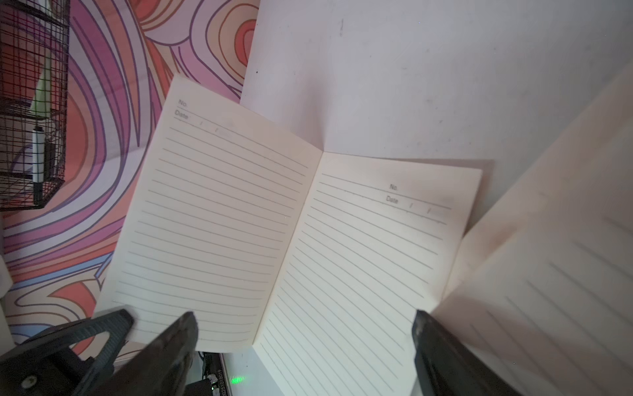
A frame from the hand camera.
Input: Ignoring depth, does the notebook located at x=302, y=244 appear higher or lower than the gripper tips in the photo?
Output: higher
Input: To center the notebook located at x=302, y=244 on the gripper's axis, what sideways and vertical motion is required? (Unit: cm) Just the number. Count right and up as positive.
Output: (-0.8, -5.8)
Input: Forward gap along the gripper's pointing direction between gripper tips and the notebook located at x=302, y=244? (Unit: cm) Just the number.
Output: 12.7
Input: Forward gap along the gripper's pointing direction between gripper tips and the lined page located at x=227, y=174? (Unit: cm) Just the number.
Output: 12.4
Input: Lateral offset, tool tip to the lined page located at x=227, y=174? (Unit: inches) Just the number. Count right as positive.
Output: -2.9
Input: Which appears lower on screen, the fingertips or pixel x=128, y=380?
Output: pixel x=128, y=380
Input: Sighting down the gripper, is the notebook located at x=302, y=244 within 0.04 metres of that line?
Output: nope
